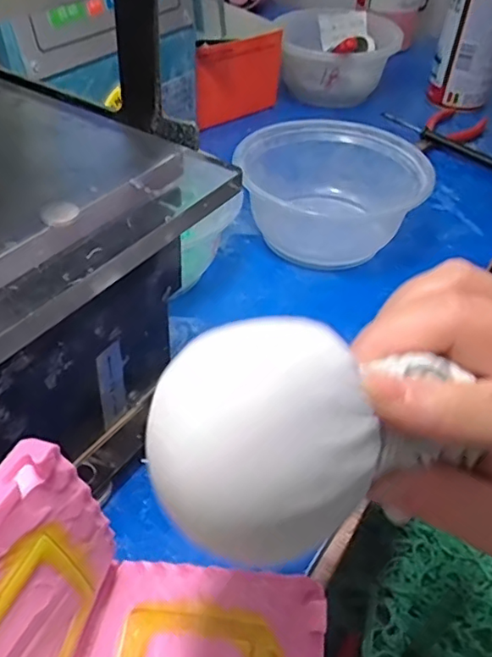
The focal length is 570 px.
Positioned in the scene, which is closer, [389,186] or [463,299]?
[463,299]

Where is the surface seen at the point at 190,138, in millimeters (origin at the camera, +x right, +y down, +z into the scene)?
(-21, -70, 210)

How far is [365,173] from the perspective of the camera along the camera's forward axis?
448 mm

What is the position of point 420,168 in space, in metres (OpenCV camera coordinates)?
(0.123, -0.113, 0.406)

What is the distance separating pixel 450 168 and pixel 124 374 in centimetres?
38.8

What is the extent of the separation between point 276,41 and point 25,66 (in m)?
0.295

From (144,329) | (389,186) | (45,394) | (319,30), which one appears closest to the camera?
(45,394)

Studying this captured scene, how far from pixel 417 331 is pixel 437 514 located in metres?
0.057

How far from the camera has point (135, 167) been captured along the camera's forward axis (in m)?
0.202

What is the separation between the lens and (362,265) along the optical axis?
40.9cm

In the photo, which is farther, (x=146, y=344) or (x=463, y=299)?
(x=146, y=344)

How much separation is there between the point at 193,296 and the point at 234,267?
0.045m

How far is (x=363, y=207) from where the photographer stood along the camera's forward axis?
44.4 centimetres

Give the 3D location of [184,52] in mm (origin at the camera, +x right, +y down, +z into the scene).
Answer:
(-49, -218, 447)

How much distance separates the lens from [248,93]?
21.99 inches

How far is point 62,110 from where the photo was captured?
0.742 feet

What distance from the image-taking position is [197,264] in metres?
0.369

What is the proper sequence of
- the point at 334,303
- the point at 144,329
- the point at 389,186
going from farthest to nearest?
the point at 389,186 → the point at 334,303 → the point at 144,329

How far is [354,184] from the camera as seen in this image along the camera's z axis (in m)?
0.452

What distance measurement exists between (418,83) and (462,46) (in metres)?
0.062

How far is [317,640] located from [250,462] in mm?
122

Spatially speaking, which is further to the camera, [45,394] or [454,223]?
[454,223]

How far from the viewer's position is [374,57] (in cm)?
59.2
